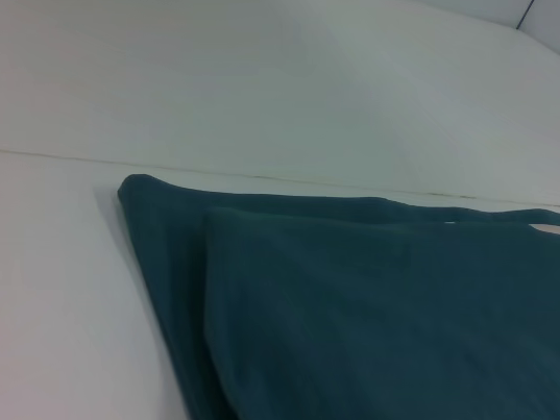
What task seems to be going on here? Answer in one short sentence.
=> It looks like the item is being folded or laid out, though no action is clearly visible.
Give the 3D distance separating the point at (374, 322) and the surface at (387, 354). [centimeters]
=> 2.1cm
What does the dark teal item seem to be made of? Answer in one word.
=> Fabric
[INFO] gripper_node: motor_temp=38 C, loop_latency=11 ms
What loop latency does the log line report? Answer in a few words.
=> 11 ms
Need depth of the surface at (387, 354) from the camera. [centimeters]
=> 30.7cm
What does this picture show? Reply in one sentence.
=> A dark teal piece of cloth, folded or overlapping itself, lies on a plain white surface.
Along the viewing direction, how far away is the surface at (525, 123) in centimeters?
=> 72.4cm
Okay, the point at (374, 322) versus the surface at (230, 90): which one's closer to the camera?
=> The point at (374, 322)
